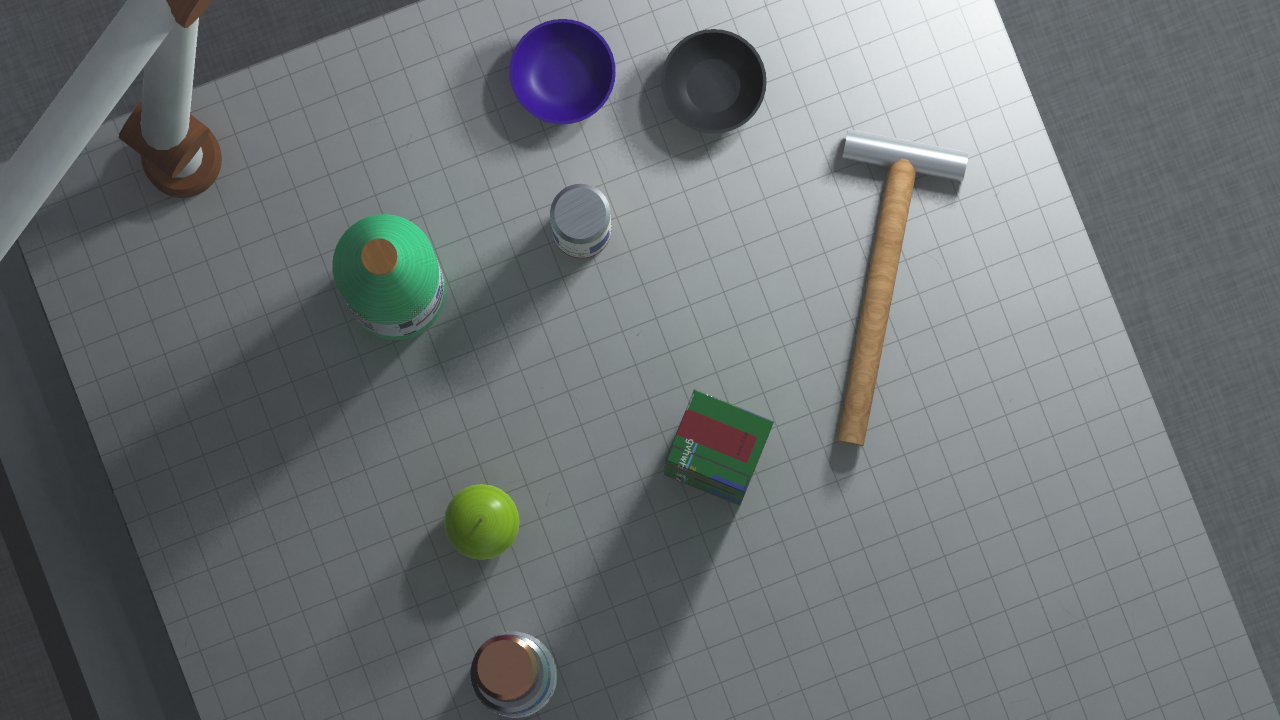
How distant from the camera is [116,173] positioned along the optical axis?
4.643 metres

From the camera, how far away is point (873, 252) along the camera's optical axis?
181.92 inches

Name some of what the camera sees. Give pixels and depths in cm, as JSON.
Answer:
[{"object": "bottle", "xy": [389, 276], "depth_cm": 435.0}, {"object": "bowl", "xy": [713, 81], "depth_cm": 464.6}]

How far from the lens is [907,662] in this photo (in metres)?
4.608

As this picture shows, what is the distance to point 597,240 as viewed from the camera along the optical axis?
177.99 inches

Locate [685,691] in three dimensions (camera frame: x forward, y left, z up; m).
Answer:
(4.606, -0.041, -0.295)

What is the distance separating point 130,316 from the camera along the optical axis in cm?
463.3

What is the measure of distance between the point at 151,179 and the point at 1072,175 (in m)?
1.284

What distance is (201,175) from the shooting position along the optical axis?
460.8 centimetres

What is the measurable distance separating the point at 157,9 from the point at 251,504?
2.428 ft

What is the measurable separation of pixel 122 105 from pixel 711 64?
108.0cm

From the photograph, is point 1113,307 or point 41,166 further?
point 1113,307

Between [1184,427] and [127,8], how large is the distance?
5.987ft

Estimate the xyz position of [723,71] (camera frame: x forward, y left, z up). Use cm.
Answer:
(464.7, -7.5, 25.9)

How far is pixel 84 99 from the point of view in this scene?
3997 mm

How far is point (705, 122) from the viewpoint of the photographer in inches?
182.42

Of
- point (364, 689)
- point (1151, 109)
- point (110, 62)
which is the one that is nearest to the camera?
point (110, 62)

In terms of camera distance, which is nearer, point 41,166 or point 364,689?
point 41,166
